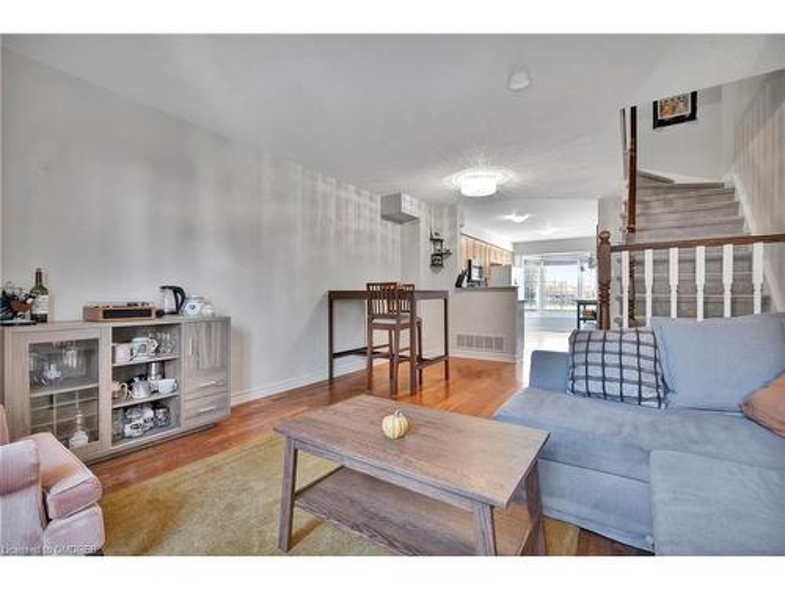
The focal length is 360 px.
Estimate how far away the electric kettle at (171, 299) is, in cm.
252.5
